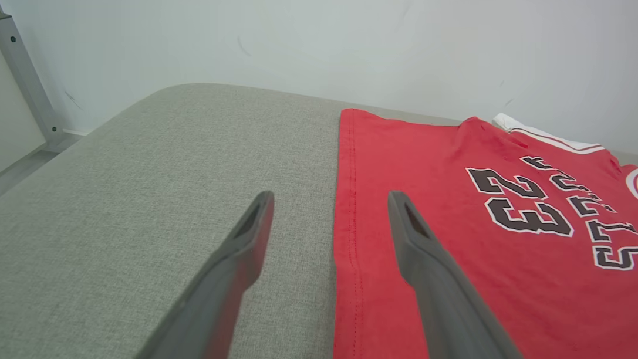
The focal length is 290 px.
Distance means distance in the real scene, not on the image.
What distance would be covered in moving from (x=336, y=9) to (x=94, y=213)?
48.3 centimetres

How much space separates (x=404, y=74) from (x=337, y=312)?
0.509 metres

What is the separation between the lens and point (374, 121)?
1.172 feet

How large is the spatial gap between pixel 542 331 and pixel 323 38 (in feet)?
1.740

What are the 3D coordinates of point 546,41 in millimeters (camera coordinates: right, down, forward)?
(420, -255, 490)

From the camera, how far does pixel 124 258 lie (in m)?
0.194

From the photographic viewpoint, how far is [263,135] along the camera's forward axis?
0.314m

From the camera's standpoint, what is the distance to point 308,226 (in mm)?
222

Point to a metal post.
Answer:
[22, 73]

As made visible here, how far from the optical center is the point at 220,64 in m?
0.586

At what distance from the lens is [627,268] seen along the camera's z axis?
214 millimetres

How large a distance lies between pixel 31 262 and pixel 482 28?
26.13 inches

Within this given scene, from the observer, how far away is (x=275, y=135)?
31.8 centimetres

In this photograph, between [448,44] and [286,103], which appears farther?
[448,44]

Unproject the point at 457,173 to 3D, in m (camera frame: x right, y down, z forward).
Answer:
(0.140, -0.006, 0.284)

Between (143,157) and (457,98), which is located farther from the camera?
(457,98)

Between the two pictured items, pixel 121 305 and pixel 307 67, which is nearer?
pixel 121 305

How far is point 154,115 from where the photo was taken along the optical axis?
1.141 ft
